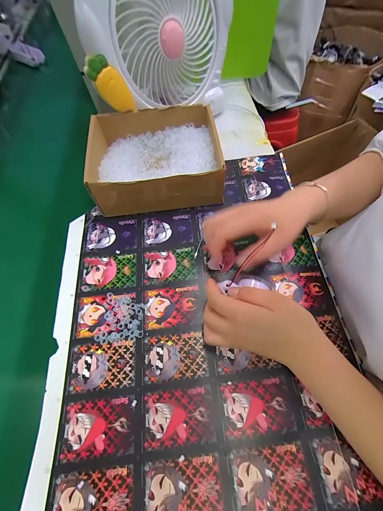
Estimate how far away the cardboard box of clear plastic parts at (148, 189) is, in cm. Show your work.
Endpoints: (84, 165), (225, 165)
True size ≈ 24.7 cm
Size in pixels = 225 - 84 = 141 px
Focal length ≈ 220 px
Depth = focal length * true size / size in pixels = 220 * 24.7 / 141 = 38.5 cm
